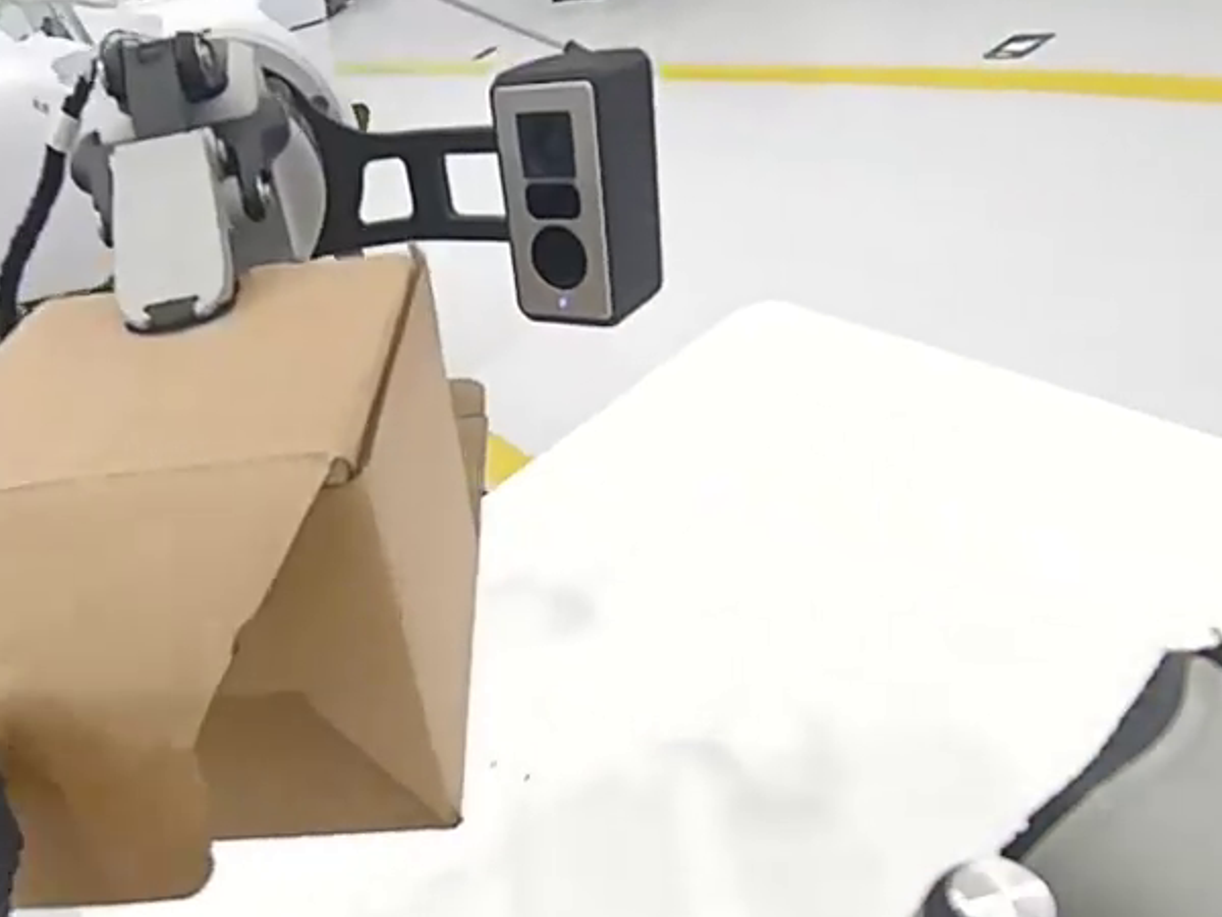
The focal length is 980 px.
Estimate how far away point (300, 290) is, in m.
0.192
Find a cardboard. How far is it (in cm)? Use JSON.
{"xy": [190, 565], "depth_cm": 14.5}
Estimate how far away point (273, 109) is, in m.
0.236
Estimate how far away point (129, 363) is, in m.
0.177
